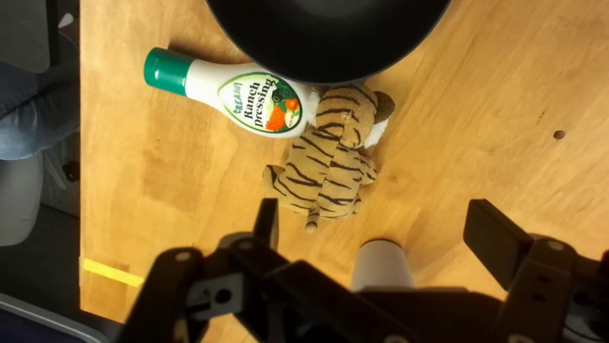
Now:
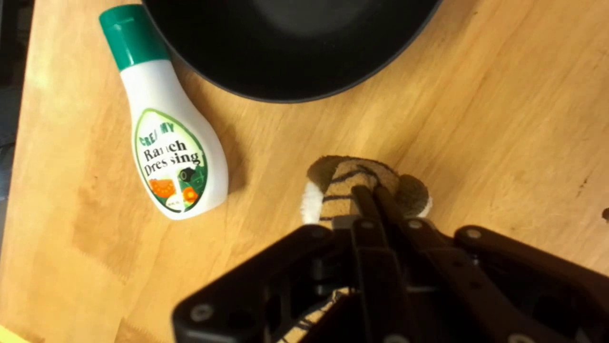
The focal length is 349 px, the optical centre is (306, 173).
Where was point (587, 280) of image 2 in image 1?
on the gripper
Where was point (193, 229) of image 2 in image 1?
[245, 173]
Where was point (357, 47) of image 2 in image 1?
[377, 27]
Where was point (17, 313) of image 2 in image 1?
[102, 249]
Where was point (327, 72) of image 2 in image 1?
[356, 52]
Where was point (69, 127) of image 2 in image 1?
[128, 101]
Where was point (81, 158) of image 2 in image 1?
[142, 126]
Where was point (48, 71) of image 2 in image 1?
[102, 54]
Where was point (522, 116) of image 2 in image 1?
[500, 69]
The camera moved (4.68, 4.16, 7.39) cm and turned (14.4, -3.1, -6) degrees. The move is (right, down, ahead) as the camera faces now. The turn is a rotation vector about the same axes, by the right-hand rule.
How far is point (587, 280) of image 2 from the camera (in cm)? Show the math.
Same point in image 1: it moves with the camera, so can't triangulate
Depth ≈ 9.7 cm
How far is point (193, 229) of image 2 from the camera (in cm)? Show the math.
Same point in image 1: (245, 173)
Lens distortion: small
Corrected for the turn = (245, 173) rotated by (-14.4, 3.1, 6) degrees = (258, 256)
Disparity in x = 258 − 193 = 65 px
Pixels from centre = 258 − 306 = -48 px
Depth = (focal length × move right − pixels from centre × move ahead) / disparity = (349 × 4.68 − (-48) × 7.39) / 65 = (1633.32 − (-354.72)) / 65 = 1988.04 / 65 = 30.6 cm
